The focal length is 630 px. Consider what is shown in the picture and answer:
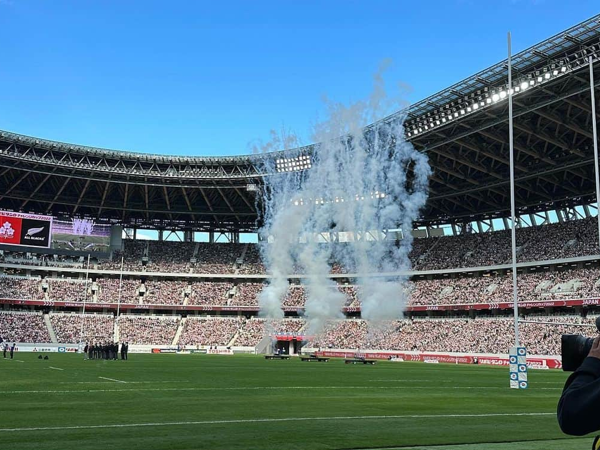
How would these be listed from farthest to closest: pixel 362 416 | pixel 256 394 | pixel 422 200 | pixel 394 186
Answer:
pixel 422 200 → pixel 394 186 → pixel 256 394 → pixel 362 416

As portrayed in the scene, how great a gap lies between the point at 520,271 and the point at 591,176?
43.7 ft

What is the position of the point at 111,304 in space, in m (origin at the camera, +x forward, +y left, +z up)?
(79.06, 23.41, -9.85)

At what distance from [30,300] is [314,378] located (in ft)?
183

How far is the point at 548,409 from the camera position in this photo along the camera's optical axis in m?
17.4

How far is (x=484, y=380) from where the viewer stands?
98.6 feet

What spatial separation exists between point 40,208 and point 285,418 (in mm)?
73349

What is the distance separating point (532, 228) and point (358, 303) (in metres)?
21.8

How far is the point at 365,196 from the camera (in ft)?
190

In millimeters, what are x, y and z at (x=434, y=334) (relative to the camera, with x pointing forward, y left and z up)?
(66145, -14101, -11445)

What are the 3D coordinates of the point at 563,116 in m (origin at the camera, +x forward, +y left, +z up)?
(45.26, -18.92, 7.77)

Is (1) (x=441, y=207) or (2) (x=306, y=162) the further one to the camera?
(1) (x=441, y=207)

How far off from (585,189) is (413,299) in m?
21.9

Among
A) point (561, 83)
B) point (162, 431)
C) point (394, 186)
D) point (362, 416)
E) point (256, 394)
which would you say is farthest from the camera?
point (394, 186)

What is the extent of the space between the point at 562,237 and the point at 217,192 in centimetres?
3874

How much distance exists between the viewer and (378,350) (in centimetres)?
6475

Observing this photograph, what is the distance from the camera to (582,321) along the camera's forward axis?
5111cm

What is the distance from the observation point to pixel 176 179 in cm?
6719

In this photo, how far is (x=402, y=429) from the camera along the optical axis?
41.1 ft

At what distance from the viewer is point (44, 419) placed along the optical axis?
13330 millimetres

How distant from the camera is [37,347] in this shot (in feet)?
204

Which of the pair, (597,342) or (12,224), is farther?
(12,224)

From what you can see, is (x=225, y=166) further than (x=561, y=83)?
Yes
